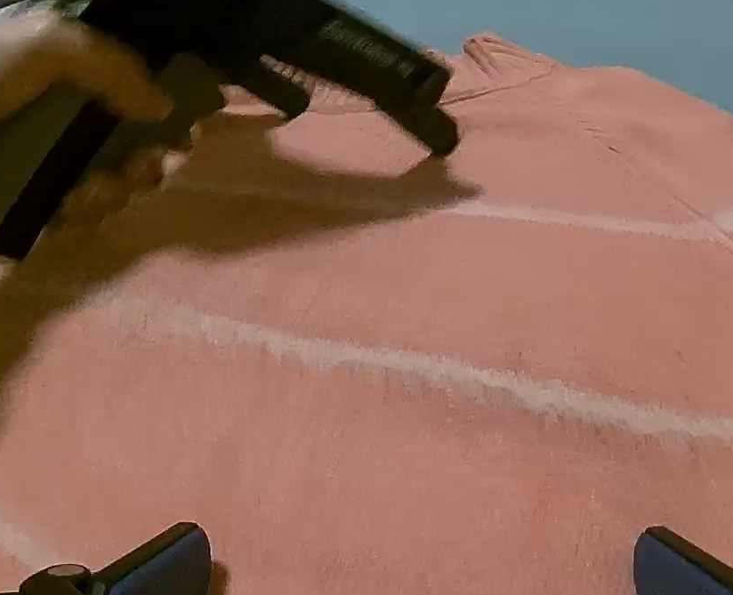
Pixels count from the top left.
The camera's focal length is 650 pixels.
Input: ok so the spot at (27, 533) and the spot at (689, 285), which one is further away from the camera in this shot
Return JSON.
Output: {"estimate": "spot at (689, 285)"}
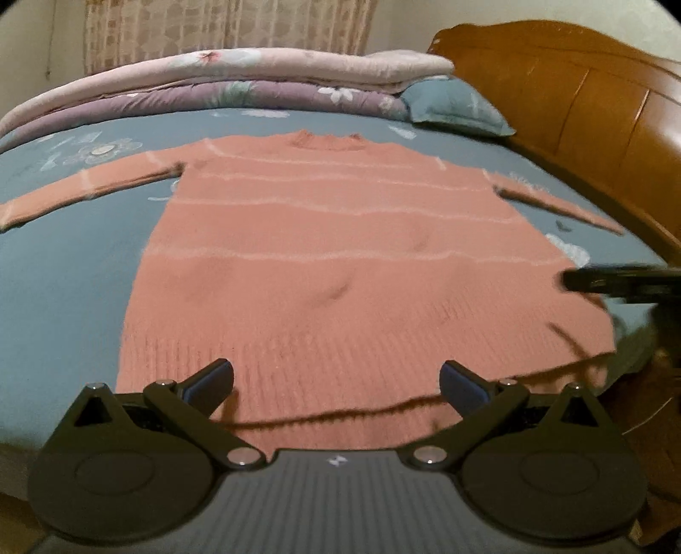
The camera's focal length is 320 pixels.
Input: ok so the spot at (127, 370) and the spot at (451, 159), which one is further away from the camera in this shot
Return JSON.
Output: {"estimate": "spot at (451, 159)"}
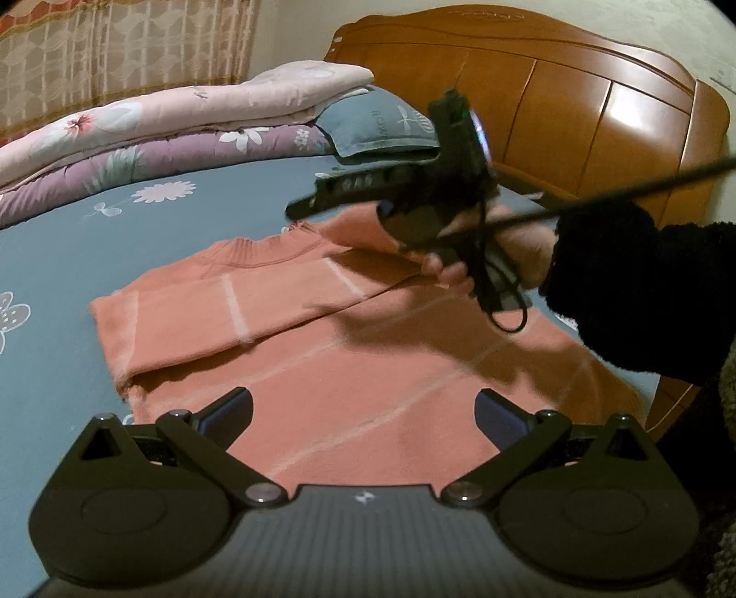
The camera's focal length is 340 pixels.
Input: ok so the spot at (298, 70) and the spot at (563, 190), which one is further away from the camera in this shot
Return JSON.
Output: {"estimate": "spot at (298, 70)"}
